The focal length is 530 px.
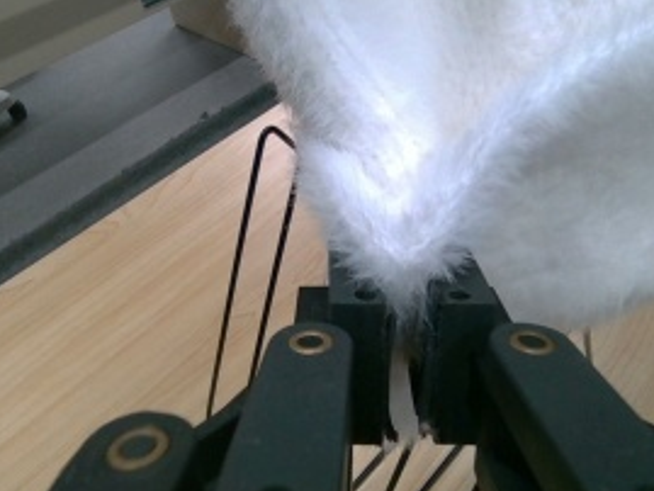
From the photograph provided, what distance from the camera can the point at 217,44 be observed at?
1.86 m

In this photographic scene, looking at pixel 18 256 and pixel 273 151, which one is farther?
pixel 18 256

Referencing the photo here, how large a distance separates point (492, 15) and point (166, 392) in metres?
0.33

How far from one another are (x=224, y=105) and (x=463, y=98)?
160.2 centimetres

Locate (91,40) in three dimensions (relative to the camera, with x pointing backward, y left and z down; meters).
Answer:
(-1.302, 0.587, -0.512)

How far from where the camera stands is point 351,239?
0.09m

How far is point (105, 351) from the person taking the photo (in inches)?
15.21

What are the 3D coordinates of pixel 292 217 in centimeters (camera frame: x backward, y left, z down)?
(-45.1, 2.9, -2.4)

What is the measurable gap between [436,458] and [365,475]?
0.140 ft

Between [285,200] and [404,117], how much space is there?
38.1 centimetres

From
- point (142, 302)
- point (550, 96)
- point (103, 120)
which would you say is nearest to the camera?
point (550, 96)

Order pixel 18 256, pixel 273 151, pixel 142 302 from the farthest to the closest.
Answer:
pixel 18 256
pixel 273 151
pixel 142 302

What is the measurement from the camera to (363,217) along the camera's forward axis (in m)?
0.09

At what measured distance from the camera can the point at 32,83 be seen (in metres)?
1.80

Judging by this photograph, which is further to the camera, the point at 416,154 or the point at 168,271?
the point at 168,271

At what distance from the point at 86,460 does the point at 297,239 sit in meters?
0.39

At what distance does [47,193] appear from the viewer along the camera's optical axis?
1424 millimetres

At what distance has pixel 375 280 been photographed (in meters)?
0.09

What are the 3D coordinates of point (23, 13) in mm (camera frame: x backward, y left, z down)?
(-1165, 678, -519)

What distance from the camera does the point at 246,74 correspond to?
1.72 meters

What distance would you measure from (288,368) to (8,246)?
1.47 metres

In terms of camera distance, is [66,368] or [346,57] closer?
[346,57]

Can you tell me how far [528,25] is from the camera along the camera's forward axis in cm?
9.2
